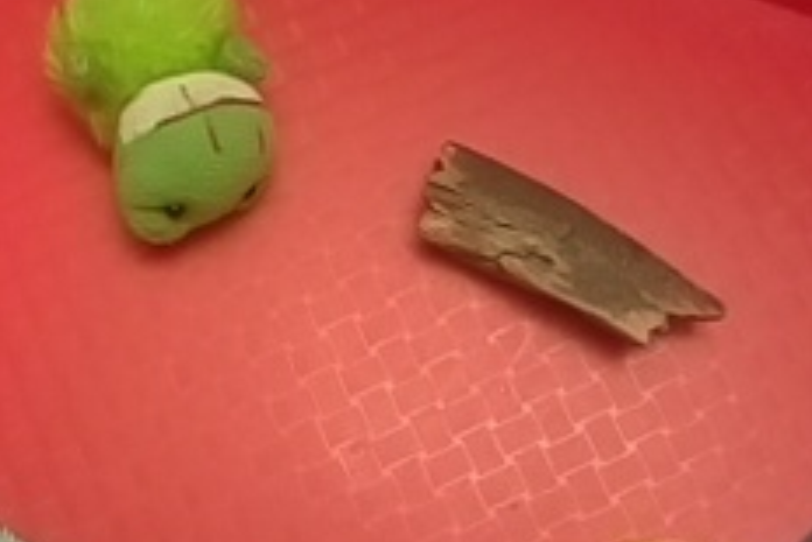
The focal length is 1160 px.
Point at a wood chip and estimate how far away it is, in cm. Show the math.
Position in the image: (488, 215)
Opposite edges: (428, 185), (700, 321)
Span in the image = sqrt((700 - 428)**2 + (321 - 185)**2) = 304 px
True span ~ 6.2 cm
Depth = focal length * true span / span in the image = 1160 * 6.2 / 304 = 23.7 cm
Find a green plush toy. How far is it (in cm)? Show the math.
Position in the image: (155, 57)
Opposite edges: (74, 99), (240, 16)
Span in the image = sqrt((240 - 74)**2 + (99 - 16)**2) = 186 px
True span ~ 4.0 cm
Depth = focal length * true span / span in the image = 1160 * 4.0 / 186 = 24.9 cm
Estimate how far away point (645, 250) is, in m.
0.255
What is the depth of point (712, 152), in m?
0.260
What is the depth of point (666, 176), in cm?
25.9
